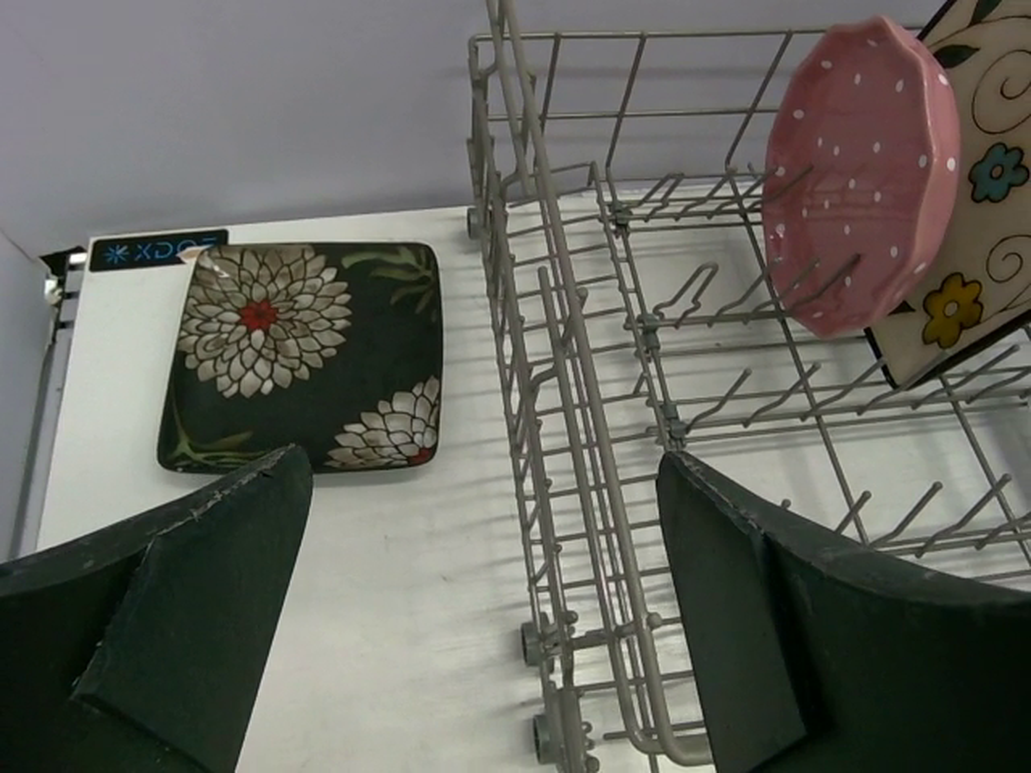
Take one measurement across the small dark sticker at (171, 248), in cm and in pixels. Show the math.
Real size ≈ 11.0 cm
Edges: (90, 257), (226, 243)
Size in the image = √((226 - 90)² + (257 - 243)²) = 137 px
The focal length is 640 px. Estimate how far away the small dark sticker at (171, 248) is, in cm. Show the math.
Distance from the camera = focal length × real size / size in the image = 640 × 11.0 / 137 = 51.4 cm
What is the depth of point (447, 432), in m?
0.466
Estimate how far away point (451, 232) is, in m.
0.549
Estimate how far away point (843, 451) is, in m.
0.473
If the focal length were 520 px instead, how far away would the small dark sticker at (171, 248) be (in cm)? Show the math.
Distance from the camera = focal length × real size / size in the image = 520 × 11.0 / 137 = 41.8 cm
